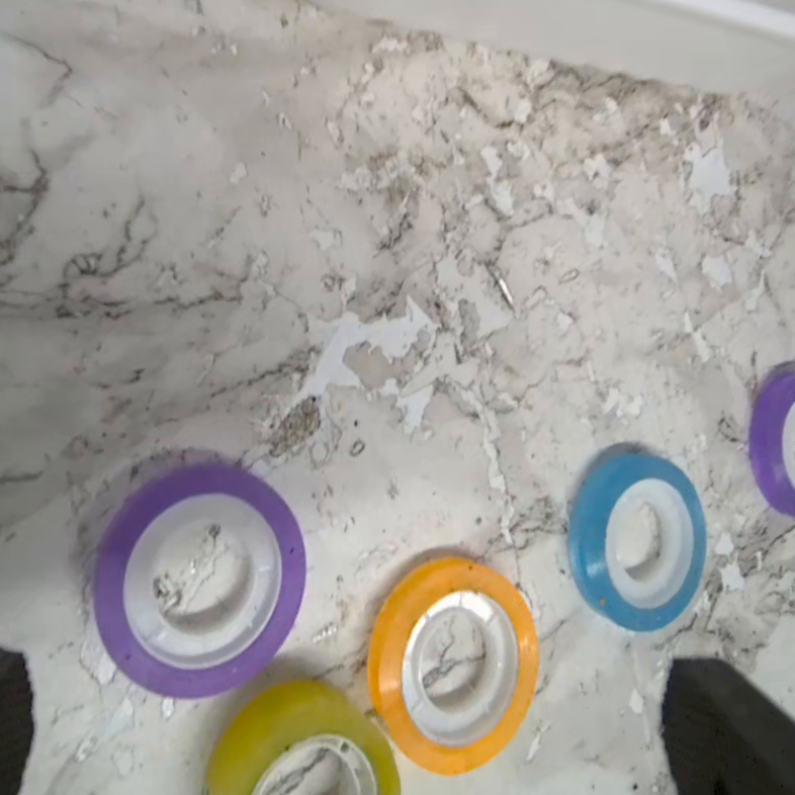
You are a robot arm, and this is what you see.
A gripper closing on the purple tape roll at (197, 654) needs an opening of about 0.052 m.
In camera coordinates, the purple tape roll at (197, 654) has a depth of 0.173 m.
